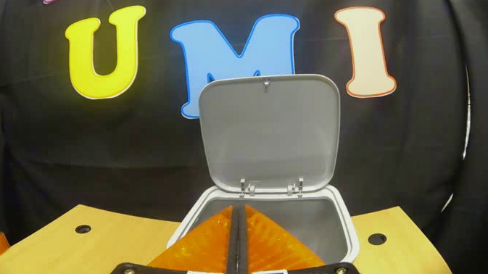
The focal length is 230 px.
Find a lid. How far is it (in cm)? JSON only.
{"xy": [269, 114], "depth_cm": 32.3}
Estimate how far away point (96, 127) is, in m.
0.625
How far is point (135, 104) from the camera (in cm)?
61.5
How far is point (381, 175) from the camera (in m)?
0.627
